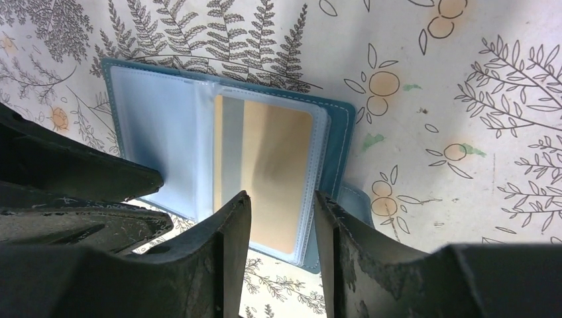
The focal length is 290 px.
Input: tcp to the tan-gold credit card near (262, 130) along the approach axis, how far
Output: 1.0 in
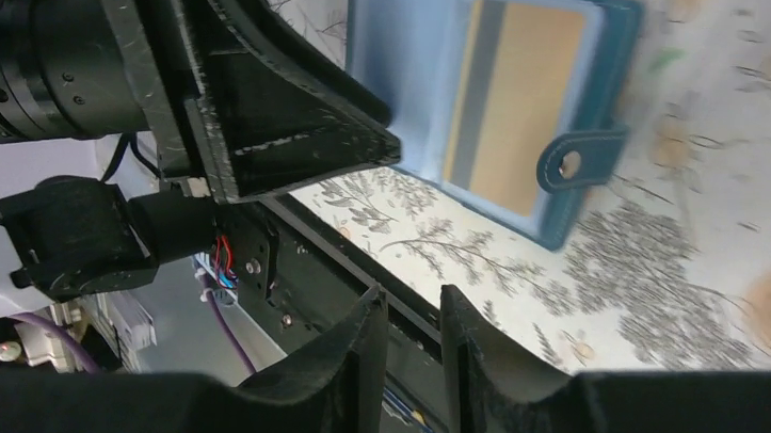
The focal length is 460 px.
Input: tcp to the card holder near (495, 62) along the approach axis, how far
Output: 4.3 in
